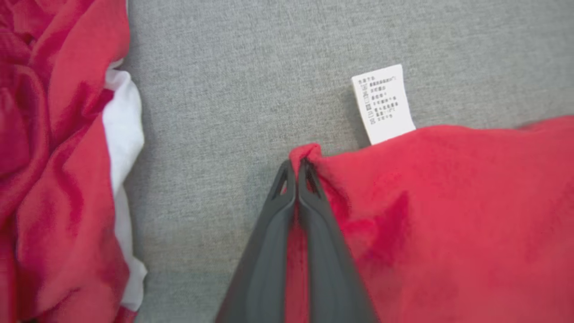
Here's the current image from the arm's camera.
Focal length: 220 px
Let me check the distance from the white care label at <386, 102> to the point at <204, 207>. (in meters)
0.106 m
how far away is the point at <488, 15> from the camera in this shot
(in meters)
0.119 m
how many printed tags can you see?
one
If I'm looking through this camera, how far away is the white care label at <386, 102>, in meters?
0.109 m
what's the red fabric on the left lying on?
a grey fabric-like surface
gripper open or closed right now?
closed
